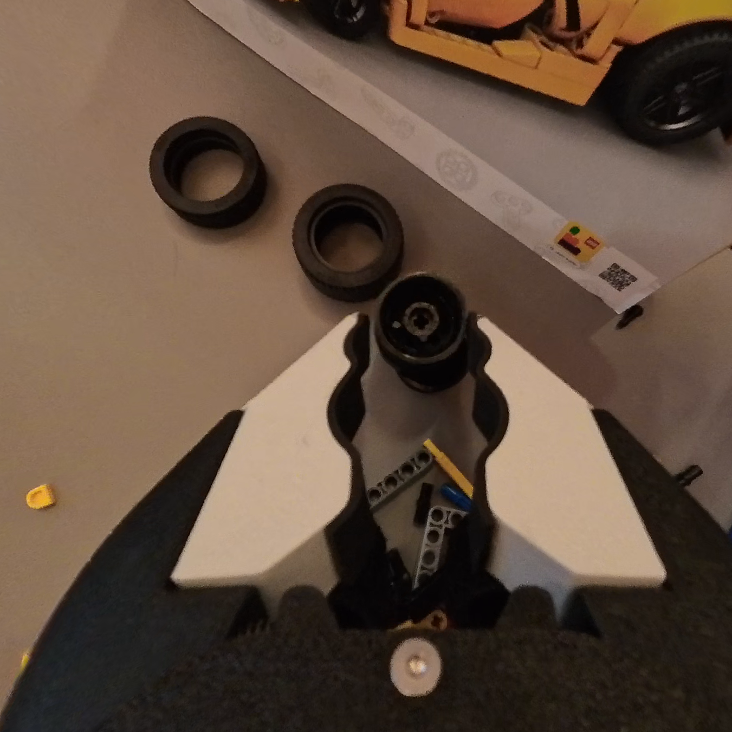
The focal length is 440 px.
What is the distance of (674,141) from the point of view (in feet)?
0.374

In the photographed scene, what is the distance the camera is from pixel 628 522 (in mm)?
65

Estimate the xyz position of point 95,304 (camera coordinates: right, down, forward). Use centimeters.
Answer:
(-10.8, -2.5, 19.7)

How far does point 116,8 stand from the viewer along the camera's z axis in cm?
21.1

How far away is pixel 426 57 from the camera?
0.147 metres

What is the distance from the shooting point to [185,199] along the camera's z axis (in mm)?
185

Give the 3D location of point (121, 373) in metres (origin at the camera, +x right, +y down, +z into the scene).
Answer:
(-0.097, 0.003, 0.193)

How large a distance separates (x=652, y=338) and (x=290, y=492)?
0.180 m

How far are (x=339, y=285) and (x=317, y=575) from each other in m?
0.118

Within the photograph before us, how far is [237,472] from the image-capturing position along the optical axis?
83 millimetres

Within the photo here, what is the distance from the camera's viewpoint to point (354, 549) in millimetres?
75

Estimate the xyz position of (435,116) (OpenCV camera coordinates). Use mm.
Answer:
(28, -96, 165)

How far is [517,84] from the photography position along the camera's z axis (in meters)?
0.132

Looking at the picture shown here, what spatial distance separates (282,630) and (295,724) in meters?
0.013

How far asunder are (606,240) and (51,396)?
0.228 metres

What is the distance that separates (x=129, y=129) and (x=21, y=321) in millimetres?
92

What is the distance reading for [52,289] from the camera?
0.651 ft
